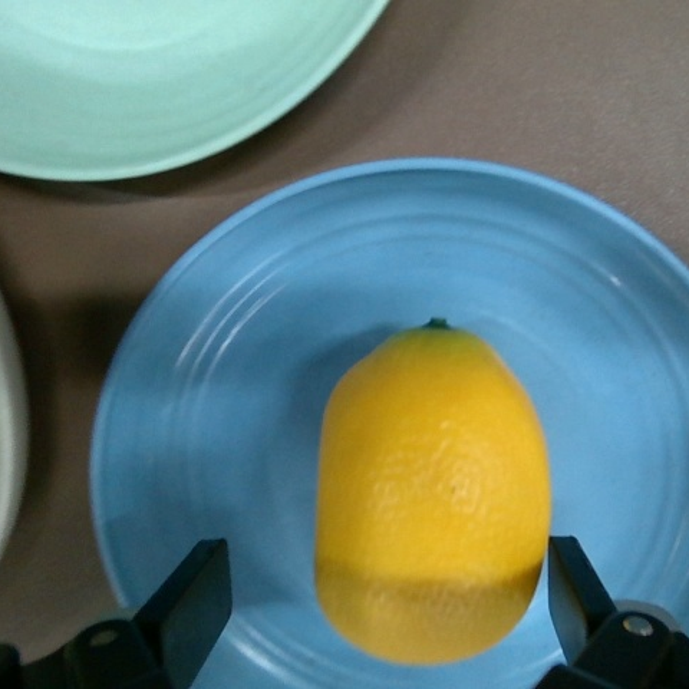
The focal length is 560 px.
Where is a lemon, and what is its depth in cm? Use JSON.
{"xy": [434, 495], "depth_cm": 11.9}
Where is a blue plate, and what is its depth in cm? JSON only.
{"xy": [652, 373], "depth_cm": 16.1}
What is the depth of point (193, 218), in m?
0.17
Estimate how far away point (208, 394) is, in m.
0.17
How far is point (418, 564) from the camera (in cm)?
11.9
